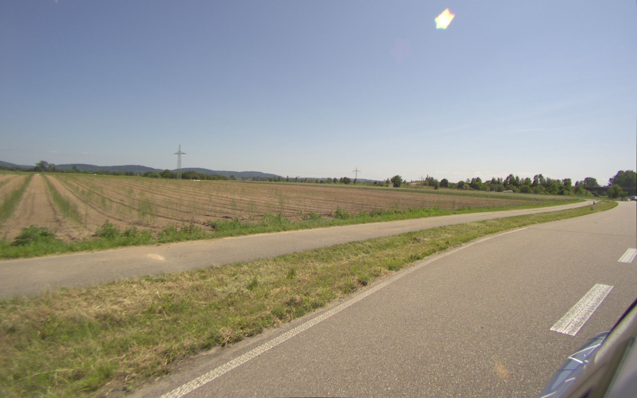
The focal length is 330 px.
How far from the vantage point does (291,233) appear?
11359mm

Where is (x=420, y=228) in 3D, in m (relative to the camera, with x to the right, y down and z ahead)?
(4.31, 1.31, 13.39)

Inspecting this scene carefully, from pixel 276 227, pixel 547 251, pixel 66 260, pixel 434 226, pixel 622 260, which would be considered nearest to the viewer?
pixel 66 260

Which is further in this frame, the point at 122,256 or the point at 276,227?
the point at 276,227

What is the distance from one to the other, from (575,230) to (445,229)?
5885 mm

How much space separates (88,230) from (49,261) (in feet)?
10.8

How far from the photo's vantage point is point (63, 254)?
709 cm

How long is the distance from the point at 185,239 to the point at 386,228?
783 cm

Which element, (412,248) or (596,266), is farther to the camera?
(412,248)

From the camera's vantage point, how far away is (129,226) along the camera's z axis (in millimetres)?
11385

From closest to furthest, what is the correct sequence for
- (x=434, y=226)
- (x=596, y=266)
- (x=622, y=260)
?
(x=596, y=266) < (x=622, y=260) < (x=434, y=226)

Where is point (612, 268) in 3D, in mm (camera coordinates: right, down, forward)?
(6238, 1476, 6884)

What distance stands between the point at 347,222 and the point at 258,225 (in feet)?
14.5

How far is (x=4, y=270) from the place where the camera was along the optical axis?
5.73 metres

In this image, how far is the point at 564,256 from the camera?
8.28 m

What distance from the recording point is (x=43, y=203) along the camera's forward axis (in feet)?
72.2

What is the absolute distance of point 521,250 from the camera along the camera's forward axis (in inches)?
359

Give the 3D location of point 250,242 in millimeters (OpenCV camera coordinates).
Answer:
(-1758, 1279, 9149)

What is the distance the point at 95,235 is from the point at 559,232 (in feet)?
53.6

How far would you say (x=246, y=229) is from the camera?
37.4 ft

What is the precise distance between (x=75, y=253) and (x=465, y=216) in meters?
20.9

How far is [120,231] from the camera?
936 cm

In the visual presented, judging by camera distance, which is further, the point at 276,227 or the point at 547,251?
the point at 276,227
